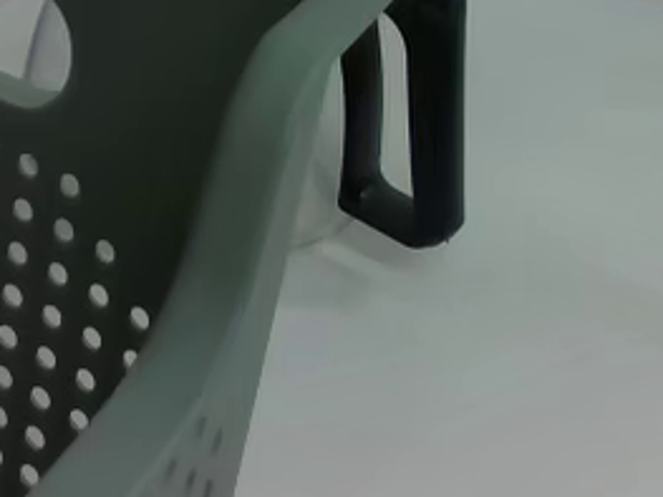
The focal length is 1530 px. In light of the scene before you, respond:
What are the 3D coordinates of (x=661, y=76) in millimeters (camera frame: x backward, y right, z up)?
(-656, 140, 73)

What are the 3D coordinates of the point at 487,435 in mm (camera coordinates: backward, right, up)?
(-436, 43, -52)

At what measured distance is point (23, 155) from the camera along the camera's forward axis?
0.293 meters

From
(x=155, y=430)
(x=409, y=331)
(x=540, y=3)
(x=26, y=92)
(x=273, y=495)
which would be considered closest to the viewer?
(x=155, y=430)

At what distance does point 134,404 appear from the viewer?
180 mm

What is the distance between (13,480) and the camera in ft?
1.083

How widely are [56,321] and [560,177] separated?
0.972 ft

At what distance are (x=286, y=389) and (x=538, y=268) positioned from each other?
0.380ft

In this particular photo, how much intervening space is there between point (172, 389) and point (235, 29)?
0.301 feet

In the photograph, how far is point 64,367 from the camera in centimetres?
30.9

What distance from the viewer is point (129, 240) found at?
0.288 meters

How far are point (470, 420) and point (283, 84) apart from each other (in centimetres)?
27.0

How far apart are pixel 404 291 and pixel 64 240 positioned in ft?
0.671

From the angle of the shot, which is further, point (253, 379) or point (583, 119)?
point (583, 119)

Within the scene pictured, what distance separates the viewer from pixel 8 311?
311mm

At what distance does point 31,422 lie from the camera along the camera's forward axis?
1.050 ft

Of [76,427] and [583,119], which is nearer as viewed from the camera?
[76,427]

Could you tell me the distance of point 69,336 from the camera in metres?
0.305

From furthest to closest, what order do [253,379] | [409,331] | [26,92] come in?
1. [409,331]
2. [26,92]
3. [253,379]

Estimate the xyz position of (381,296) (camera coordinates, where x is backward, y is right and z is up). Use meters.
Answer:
(-0.482, 0.016, -0.015)

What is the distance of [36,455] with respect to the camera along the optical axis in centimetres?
32.3

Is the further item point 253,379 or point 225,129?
point 253,379
